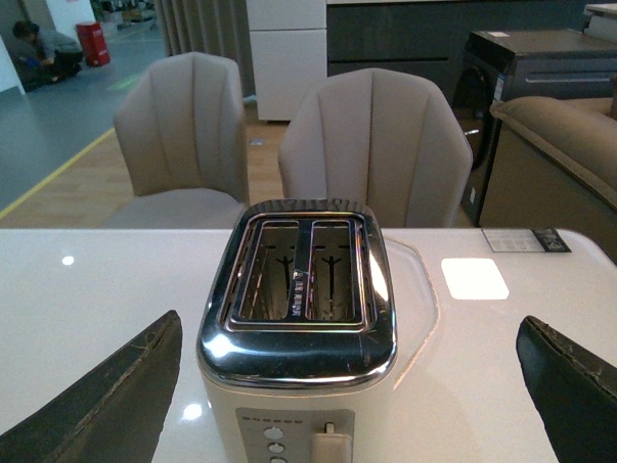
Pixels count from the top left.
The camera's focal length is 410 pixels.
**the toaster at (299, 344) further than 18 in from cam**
No.

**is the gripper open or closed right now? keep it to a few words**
it's open

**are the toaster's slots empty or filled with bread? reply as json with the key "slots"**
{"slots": "empty"}

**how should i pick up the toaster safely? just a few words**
let it cool, then grip both sides

